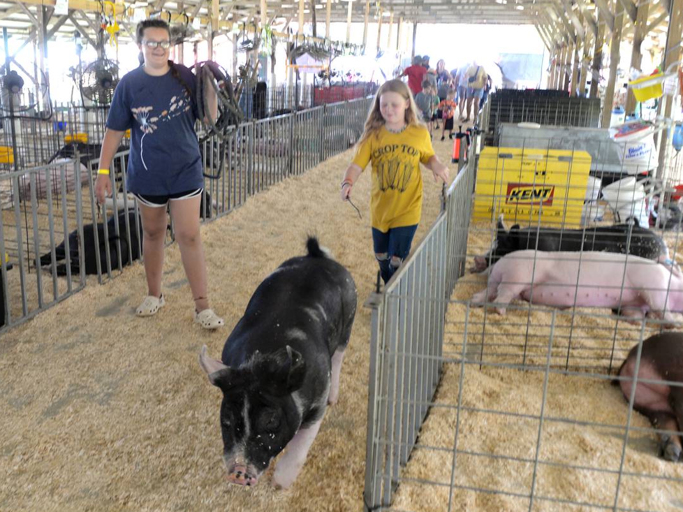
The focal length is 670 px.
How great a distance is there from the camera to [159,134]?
369cm

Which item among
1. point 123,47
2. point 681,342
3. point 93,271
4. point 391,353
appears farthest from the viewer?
point 123,47

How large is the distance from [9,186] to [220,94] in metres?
5.08

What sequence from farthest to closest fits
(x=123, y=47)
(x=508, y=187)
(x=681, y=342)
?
(x=123, y=47), (x=508, y=187), (x=681, y=342)

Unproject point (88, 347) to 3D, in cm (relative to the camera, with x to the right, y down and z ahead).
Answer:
(-141, 51, 382)

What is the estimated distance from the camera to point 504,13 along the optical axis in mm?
27544

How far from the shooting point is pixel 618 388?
3251mm

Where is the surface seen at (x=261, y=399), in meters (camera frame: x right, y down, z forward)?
(-0.25, 0.46, 2.15)

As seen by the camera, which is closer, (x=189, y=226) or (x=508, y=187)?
(x=189, y=226)

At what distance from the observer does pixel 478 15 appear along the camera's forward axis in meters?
28.3

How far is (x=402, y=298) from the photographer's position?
6.73 ft

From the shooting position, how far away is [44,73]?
495 inches

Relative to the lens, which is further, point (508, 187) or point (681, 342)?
point (508, 187)

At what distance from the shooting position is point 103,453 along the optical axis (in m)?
2.82

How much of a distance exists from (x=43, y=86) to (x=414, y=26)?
20.2 meters

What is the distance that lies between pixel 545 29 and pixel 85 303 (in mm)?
25754

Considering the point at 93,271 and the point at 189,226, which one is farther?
the point at 93,271

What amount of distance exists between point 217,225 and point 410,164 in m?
3.27

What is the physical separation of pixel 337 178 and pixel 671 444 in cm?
700

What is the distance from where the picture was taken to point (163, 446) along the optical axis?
2.86 m

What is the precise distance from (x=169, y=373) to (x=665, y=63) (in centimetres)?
627

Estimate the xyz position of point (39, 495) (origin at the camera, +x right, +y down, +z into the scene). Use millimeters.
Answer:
(-1124, 892, 2548)

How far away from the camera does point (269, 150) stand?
334 inches
